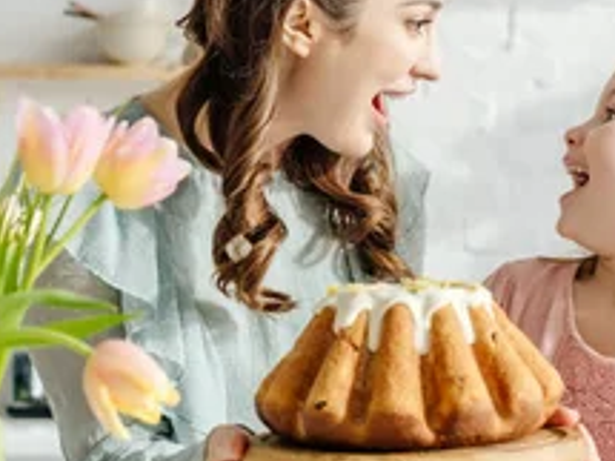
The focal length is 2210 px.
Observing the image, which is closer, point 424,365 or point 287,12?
point 424,365

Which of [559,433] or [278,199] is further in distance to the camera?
[278,199]

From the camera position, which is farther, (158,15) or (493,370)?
(158,15)

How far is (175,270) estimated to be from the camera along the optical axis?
2.20 meters

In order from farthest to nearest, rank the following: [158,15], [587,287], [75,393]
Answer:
[158,15] > [587,287] > [75,393]

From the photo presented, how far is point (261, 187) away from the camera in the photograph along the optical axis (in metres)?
2.24

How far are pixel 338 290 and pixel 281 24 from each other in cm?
41

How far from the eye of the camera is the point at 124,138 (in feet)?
5.39

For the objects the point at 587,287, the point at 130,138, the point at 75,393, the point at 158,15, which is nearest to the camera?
the point at 130,138

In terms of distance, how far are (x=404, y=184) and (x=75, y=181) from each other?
82cm

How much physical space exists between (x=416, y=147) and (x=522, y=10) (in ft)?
1.18

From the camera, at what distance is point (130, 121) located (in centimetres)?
225

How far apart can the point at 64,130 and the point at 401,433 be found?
37 cm

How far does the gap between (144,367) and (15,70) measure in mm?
2894

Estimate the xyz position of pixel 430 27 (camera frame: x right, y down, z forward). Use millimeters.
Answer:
(124, -206, 2228)

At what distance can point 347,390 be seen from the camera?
5.85 feet

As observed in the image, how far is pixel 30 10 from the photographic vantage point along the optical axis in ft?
15.0

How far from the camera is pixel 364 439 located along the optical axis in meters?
1.75

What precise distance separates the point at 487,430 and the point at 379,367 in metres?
0.10

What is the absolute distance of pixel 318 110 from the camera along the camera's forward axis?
2221 millimetres

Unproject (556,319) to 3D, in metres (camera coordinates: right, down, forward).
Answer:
(0.28, 0.10, 2.52)

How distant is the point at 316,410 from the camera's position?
1771 mm

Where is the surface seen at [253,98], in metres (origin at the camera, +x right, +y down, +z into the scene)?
(-0.05, -0.13, 2.21)
